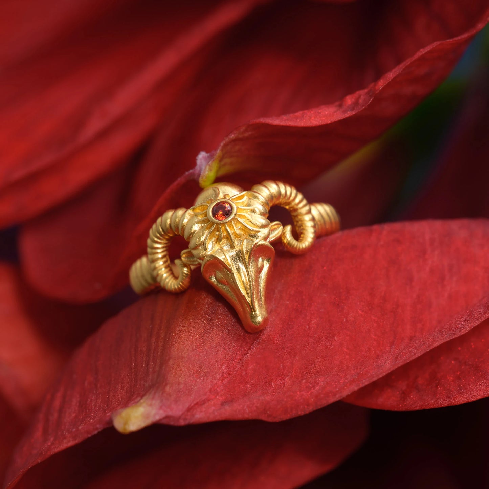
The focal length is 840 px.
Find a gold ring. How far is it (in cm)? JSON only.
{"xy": [231, 244], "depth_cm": 8.1}
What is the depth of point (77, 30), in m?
0.10
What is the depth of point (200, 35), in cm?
9.6
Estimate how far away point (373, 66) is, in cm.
9.6
